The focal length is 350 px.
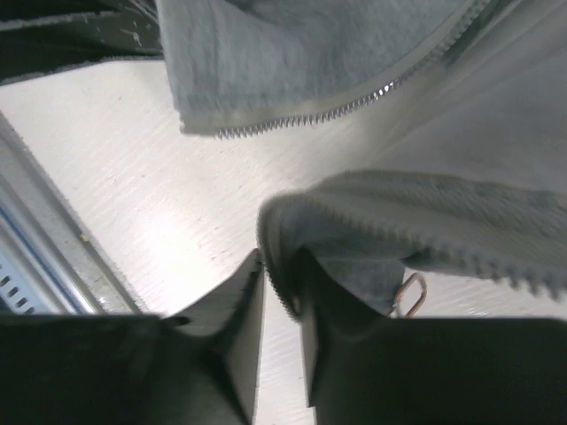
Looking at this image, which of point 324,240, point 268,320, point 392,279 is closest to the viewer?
point 324,240

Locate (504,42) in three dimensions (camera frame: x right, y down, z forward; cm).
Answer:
(9.5, -7.5, 14.7)

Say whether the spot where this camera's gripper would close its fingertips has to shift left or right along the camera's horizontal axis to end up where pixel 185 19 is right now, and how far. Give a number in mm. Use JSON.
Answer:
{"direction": "left", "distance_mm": 31}

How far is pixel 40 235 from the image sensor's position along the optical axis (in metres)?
0.255

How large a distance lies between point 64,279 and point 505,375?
30.2cm

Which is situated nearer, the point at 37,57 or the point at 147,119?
the point at 37,57

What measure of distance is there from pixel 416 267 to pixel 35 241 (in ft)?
0.885

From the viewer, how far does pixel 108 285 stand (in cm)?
25.2

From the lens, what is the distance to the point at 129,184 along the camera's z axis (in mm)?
223

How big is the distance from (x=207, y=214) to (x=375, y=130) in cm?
11.0

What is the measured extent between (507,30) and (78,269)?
0.978 feet

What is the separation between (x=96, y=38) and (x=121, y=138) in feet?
0.355

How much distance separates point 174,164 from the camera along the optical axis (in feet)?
0.689

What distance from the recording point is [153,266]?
236mm

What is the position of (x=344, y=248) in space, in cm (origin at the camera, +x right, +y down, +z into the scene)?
(2.5, 1.4, 14.8)

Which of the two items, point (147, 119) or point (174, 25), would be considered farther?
point (147, 119)

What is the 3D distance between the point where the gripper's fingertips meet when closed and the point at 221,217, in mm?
74

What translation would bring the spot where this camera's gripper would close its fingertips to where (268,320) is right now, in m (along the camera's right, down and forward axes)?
(-0.009, 0.051, 0.074)

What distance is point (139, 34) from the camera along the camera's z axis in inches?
4.73

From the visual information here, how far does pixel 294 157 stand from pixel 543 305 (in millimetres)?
152

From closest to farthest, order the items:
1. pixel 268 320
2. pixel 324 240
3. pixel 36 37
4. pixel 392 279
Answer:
pixel 36 37 < pixel 324 240 < pixel 392 279 < pixel 268 320

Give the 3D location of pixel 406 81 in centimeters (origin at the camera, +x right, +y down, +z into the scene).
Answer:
(5.8, -6.4, 16.5)

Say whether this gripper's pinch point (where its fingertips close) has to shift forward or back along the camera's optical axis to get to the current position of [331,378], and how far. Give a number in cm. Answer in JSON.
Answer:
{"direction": "back", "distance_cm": 9.3}

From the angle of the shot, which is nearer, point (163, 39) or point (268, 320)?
point (163, 39)

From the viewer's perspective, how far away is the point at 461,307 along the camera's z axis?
189 mm

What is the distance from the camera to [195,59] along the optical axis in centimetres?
12.0

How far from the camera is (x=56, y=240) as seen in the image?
252 mm
